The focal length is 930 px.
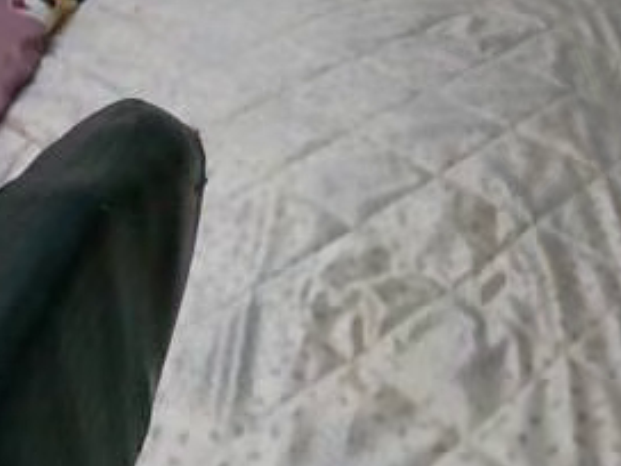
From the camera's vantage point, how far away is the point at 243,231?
726 mm

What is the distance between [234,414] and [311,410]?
0.047m

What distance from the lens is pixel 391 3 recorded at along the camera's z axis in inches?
40.05

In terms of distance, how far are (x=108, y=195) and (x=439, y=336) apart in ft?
1.858

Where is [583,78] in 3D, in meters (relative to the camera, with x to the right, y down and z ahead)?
(0.266, -0.150, 0.875)

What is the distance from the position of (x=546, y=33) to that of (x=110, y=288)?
3.065 ft

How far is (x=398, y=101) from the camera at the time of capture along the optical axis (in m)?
0.855

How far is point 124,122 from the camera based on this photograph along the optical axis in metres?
0.090

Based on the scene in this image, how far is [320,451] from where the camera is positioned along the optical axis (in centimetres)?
56.8

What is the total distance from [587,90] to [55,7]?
0.558 metres

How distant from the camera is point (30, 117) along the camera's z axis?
86.9 cm

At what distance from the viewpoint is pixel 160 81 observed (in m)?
0.905

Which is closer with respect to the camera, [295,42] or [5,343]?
[5,343]

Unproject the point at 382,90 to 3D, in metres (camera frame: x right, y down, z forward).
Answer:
(0.068, -0.136, 0.874)

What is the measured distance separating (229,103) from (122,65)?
5.40 inches

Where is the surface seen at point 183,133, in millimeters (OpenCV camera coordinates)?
(-13, -10, 96)

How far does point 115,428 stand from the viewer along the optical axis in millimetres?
85

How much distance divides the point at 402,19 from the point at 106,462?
945mm

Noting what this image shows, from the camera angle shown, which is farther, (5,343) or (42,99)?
(42,99)

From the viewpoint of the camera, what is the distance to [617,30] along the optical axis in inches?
37.33
